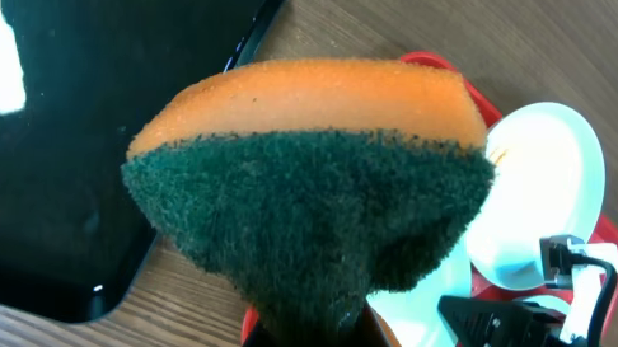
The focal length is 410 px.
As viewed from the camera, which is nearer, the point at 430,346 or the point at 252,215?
the point at 252,215

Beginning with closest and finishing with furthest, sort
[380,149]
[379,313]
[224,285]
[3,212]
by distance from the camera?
1. [380,149]
2. [3,212]
3. [224,285]
4. [379,313]

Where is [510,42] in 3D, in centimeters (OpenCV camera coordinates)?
(20.3, -13.2, 40.3)

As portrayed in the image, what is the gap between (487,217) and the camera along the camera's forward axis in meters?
0.40

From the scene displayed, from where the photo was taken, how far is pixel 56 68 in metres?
0.25

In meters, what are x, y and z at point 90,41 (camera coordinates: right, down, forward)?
(-0.137, -0.083, 0.258)

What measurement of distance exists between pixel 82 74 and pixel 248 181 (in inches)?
9.46

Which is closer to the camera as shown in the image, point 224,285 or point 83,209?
point 83,209

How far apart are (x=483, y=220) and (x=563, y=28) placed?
0.23 meters

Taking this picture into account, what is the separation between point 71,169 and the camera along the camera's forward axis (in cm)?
26.0

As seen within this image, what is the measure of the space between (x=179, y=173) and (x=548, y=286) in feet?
1.07

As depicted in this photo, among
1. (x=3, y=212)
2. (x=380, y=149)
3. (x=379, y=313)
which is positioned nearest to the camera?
(x=380, y=149)

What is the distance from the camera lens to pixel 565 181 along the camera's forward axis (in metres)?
0.42

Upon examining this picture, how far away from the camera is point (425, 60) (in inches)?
13.66

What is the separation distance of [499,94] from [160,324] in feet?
1.19

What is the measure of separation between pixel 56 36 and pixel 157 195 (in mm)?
236

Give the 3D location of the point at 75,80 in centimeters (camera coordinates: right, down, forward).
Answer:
(-14.5, -5.8, 25.7)

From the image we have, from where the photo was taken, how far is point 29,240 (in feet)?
0.84

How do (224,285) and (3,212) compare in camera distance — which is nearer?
(3,212)

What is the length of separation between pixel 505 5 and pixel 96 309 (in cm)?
43.3

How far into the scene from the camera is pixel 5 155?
0.25m

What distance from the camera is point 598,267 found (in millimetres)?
295

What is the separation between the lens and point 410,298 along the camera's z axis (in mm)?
367
